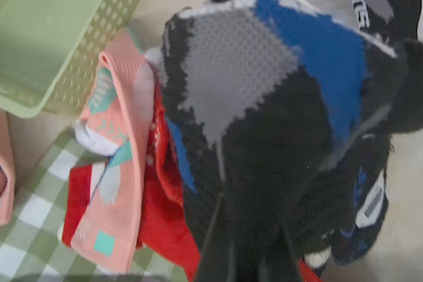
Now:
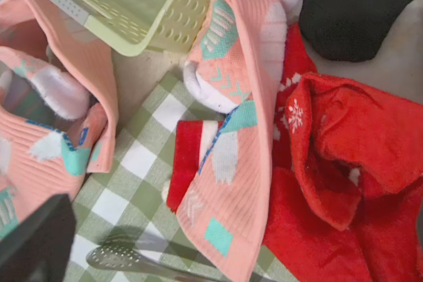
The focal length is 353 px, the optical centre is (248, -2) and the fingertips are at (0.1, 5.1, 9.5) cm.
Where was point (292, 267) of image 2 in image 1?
[159, 248]
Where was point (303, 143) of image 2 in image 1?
[160, 152]
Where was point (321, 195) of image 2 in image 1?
[176, 187]
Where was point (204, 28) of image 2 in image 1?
[91, 92]
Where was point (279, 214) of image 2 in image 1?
[150, 212]
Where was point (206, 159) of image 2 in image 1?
[95, 192]
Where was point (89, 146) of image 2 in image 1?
out of view
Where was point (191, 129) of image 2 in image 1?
[82, 173]
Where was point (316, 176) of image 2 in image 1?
[172, 174]
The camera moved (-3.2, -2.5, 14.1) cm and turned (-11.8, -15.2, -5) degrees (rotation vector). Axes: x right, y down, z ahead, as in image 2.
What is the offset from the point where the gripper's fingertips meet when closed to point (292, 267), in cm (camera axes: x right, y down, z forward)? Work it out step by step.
Match in image 1: (159, 248)
Lens distortion: small
Without the rotation = (159, 248) rotated by (11.8, 15.2, 5) degrees = (243, 142)
Parallax in y = 142 − 267 = -125 px
Pixels from centre = 142 − (-2) = 144 px
Depth = (focal length × move down − pixels from centre × move ahead) ÷ parallax = (353 × (-2.5) − 144 × 14.1) ÷ (-125) = (-882.5 − 2030.4) ÷ (-125) = -2912.9 ÷ (-125) = 23.3 cm
Right of the camera ≈ 2.9 cm
Down from the camera ≈ 16.4 cm
From the fingertips = (right, down, depth) − fingertips = (2.9, 16.4, 23.3) − (0.1, 5.1, 9.5) = (2.8, 11.3, 13.8) cm
Would closing now pinch that exact spot? no
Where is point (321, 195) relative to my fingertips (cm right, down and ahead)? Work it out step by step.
Match in image 1: (176, 187)
Lens distortion: small
Without the rotation = (176, 187) rotated by (11.8, 15.2, 5) degrees = (261, 96)
Parallax in y = 96 − 195 = -99 px
Pixels from centre = 96 − (-2) = 98 px
Depth = (focal length × move down − pixels from centre × move ahead) ÷ parallax = (353 × (-2.5) − 98 × 14.1) ÷ (-99) = (-882.5 − 1381.8) ÷ (-99) = -2264.3 ÷ (-99) = 22.9 cm
Right of the camera ≈ 4.7 cm
Down from the camera ≈ 11.9 cm
From the fingertips = (right, down, depth) − fingertips = (4.7, 11.9, 22.9) − (0.1, 5.1, 9.5) = (4.6, 6.8, 13.4) cm
Would closing now pinch that exact spot? no
